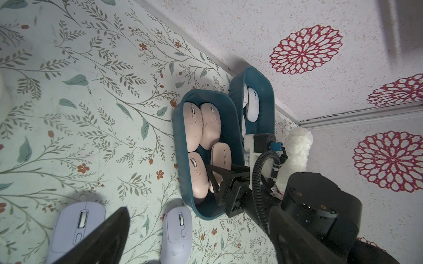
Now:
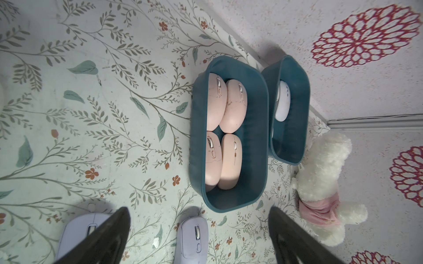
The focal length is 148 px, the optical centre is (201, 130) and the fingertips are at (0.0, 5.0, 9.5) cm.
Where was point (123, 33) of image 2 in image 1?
[109, 53]
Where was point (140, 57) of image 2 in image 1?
[124, 71]
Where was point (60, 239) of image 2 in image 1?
[54, 228]
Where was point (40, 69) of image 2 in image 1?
[39, 82]
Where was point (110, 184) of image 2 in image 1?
[100, 177]
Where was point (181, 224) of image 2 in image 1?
[166, 214]
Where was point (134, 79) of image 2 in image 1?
[119, 89]
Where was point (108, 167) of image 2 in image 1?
[98, 163]
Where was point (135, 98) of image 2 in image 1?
[120, 104]
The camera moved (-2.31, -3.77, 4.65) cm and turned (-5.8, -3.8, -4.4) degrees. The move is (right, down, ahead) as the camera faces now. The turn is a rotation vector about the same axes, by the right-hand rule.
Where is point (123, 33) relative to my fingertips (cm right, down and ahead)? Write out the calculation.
Same point in image 1: (109, 53)
Lens distortion: small
With the camera's turn undone = (109, 53) rotated by (5.8, 3.8, 4.4) degrees = (124, 29)
Parallax in y = 29 - 33 = -4 px, too small to triangulate
Estimated depth ≈ 22.6 cm
Right of the camera ≈ -11.9 cm
Down from the camera ≈ -13.9 cm
Offset = (right, down, depth) - fingertips = (-11.9, -13.9, 22.6) - (0.0, 5.0, 9.5) = (-11.9, -18.9, 13.1) cm
Would the fingertips close on that exact spot? no
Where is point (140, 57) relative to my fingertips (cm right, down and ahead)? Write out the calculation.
Same point in image 1: (124, 71)
Lens distortion: small
With the camera's turn undone = (124, 71) rotated by (5.8, 3.8, 4.4) degrees = (138, 49)
Parallax in y = 49 - 57 = -8 px, too small to triangulate
Estimated depth ≈ 24.0 cm
Right of the camera ≈ -9.9 cm
Down from the camera ≈ -11.2 cm
Offset = (right, down, depth) - fingertips = (-9.9, -11.2, 24.0) - (0.0, 5.0, 9.5) = (-9.9, -16.2, 14.5) cm
Would the fingertips close on that exact spot? no
